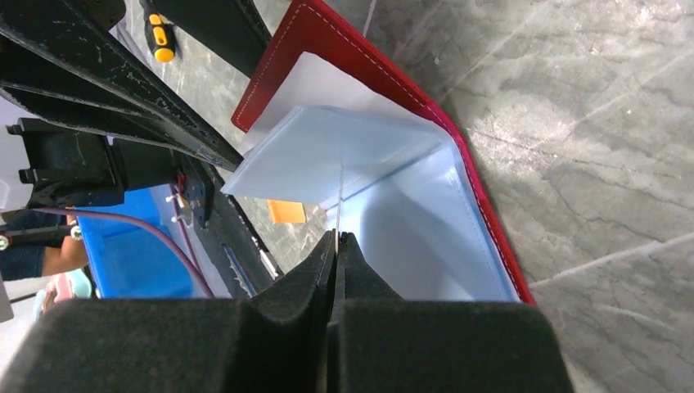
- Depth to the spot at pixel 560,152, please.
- Looks like 11.1 centimeters.
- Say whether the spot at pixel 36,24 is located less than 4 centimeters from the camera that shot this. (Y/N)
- N
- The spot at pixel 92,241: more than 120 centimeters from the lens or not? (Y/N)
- N
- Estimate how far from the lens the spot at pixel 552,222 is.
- That's 11.8 centimeters.
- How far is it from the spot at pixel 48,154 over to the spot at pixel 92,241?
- Just about 27.0 centimeters.
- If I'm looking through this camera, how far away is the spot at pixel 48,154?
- Maybe 32.5 centimeters.
